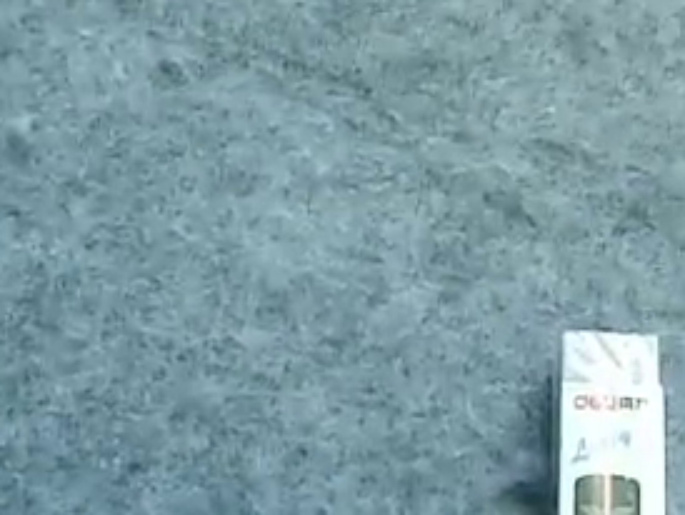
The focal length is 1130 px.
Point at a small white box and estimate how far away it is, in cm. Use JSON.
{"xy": [611, 403], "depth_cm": 17.3}
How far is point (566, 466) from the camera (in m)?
0.170
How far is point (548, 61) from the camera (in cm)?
21.1
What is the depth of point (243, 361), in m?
0.192
